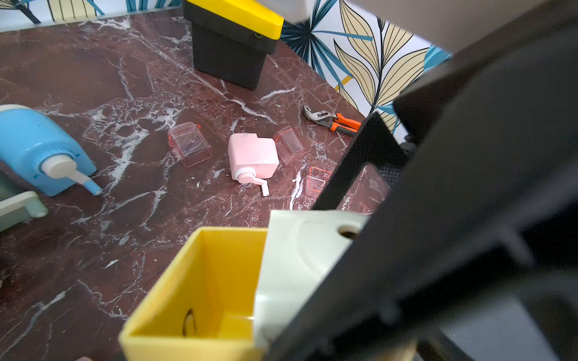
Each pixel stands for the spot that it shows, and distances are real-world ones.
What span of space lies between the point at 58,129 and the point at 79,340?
21.9 cm

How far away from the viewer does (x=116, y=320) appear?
0.769ft

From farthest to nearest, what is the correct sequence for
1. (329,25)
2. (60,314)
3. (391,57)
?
(329,25)
(391,57)
(60,314)

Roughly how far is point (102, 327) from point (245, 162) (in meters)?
0.25

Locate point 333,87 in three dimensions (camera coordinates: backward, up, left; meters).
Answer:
(-0.630, 0.266, -0.140)

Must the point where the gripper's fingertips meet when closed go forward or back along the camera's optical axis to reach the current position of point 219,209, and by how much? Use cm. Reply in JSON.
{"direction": "forward", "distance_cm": 23.9}

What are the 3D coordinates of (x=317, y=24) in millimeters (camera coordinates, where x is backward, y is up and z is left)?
(-616, 440, -88)

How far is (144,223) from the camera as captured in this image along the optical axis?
287 millimetres

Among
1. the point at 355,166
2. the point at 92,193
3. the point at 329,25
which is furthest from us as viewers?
the point at 329,25

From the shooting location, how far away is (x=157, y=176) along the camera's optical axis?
323 millimetres

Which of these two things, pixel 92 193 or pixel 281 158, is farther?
pixel 281 158

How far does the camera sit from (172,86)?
41.0 centimetres

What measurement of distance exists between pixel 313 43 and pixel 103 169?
0.64m

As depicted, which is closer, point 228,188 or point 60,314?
point 60,314

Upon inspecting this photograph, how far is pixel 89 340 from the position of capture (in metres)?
0.22

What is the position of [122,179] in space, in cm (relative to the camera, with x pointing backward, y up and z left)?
(-30.1, 0.0, 24.8)

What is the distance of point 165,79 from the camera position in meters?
0.41

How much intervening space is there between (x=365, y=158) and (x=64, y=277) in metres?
0.35

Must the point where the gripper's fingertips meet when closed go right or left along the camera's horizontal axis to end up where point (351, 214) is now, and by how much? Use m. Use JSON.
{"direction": "right", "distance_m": 0.024}

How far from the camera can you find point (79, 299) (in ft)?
0.76

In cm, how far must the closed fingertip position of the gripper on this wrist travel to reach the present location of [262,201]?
27.9

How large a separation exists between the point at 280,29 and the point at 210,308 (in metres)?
0.42

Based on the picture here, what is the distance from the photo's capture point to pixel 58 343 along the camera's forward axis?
21.2 cm

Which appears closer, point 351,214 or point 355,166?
point 351,214

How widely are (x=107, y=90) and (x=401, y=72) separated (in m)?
0.68

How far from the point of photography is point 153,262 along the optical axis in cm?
27.1

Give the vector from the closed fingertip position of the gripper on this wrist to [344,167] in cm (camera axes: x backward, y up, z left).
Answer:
(-0.4, 5.6, -2.7)
